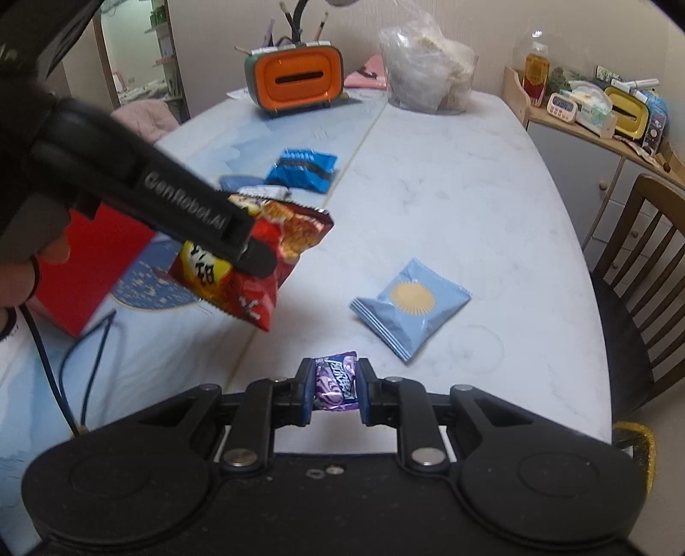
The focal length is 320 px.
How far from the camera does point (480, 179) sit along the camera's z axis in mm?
386

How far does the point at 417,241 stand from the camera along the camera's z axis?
0.999ft

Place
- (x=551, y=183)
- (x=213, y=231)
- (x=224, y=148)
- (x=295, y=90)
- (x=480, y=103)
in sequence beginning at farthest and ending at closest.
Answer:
1. (x=480, y=103)
2. (x=295, y=90)
3. (x=224, y=148)
4. (x=551, y=183)
5. (x=213, y=231)

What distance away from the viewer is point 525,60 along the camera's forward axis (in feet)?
1.863

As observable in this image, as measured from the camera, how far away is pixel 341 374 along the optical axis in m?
0.136

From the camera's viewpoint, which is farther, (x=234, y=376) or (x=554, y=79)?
(x=554, y=79)

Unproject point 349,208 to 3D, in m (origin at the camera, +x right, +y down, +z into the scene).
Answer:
(0.015, -0.094, 0.347)

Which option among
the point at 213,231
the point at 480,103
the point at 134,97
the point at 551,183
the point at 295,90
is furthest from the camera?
the point at 134,97

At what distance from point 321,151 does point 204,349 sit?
0.348 m

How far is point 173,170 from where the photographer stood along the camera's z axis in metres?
0.078

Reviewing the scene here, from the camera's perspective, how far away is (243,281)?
161 mm

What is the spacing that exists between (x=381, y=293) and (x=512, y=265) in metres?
0.141

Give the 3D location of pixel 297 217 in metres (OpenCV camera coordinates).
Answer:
(-0.023, -0.045, 0.191)

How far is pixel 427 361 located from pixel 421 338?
17mm

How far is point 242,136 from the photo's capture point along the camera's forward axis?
526 mm

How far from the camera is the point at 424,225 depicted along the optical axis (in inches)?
12.64

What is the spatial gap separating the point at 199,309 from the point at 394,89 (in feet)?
2.002

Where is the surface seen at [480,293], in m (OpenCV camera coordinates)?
(0.126, 0.001, 0.258)

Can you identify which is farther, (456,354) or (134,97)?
(134,97)

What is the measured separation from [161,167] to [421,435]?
96 millimetres

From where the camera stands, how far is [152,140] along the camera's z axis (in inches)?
36.18

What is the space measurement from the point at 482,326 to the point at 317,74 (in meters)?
0.582

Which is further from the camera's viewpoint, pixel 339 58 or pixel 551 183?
pixel 339 58
